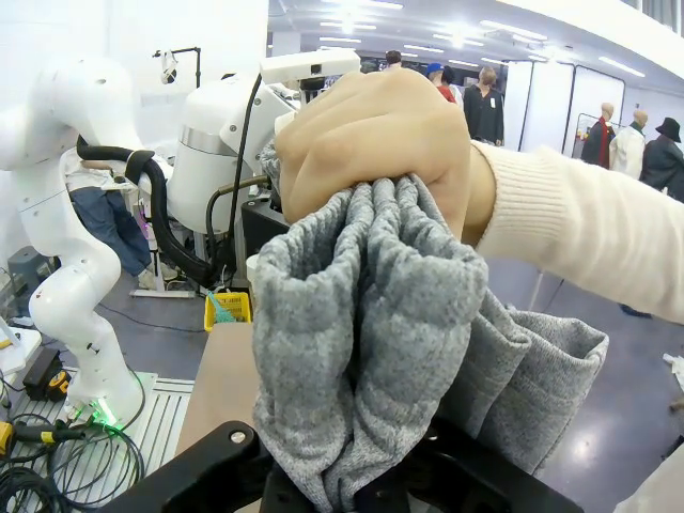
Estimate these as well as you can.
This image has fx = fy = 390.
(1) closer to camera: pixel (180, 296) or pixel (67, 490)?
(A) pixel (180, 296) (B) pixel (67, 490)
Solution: B
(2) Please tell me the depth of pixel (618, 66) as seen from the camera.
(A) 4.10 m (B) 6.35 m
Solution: A
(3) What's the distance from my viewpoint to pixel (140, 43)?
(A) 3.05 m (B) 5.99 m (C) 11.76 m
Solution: A
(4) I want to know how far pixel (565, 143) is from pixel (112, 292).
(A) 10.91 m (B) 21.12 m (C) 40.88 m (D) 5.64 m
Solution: D
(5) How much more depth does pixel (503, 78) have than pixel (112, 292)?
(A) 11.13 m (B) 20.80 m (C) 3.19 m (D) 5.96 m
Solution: C
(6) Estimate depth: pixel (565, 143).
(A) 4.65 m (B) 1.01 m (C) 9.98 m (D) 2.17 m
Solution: A
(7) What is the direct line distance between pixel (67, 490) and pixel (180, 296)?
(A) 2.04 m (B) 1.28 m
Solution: A
